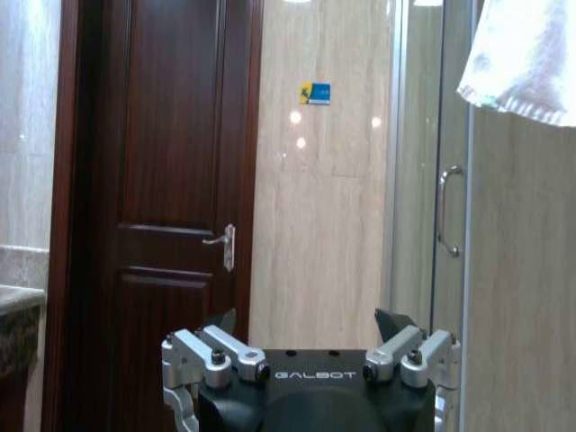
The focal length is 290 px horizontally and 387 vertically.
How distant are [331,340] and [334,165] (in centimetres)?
52.2

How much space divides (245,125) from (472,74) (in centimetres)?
83.2

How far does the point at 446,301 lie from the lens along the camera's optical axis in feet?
2.398

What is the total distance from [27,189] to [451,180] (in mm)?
1582

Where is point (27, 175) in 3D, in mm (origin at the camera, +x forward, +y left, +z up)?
(1233, 1103, 137)

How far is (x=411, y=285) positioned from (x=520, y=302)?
1.566 feet

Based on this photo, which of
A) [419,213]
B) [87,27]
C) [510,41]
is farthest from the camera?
[87,27]

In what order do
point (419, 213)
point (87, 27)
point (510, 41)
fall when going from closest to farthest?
point (510, 41), point (419, 213), point (87, 27)

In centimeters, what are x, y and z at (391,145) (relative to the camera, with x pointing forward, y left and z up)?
(115.4, -39.1, 21.8)

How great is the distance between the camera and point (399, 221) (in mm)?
1123

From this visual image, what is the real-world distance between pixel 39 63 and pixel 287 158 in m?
1.092

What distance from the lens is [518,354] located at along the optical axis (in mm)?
1162

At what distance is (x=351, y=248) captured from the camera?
3.858ft

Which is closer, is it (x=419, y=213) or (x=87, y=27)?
(x=419, y=213)

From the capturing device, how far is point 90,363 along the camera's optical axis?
1.314 meters

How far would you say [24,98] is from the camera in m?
1.242

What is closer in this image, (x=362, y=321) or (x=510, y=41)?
(x=510, y=41)

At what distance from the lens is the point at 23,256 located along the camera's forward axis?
1208 millimetres

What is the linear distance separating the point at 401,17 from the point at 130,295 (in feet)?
4.723

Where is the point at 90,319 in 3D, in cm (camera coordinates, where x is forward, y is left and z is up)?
(131.7, 89.9, -33.4)

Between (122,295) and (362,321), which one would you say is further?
(122,295)

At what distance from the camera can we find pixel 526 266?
1.168m

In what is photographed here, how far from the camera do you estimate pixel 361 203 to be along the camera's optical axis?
3.869 ft
